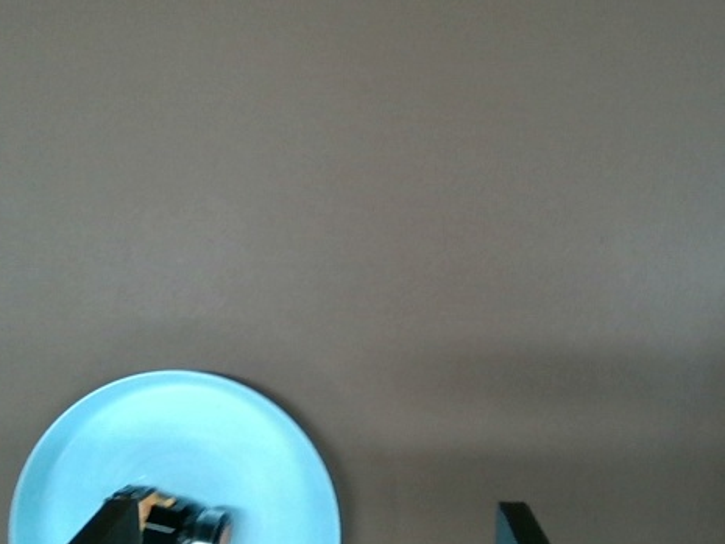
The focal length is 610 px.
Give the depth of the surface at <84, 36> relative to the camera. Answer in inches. 14
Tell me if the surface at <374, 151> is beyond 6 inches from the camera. yes
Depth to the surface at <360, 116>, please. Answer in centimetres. 36
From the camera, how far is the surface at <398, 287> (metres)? 0.36
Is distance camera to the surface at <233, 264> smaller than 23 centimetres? no
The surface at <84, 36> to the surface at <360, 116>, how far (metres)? 0.17
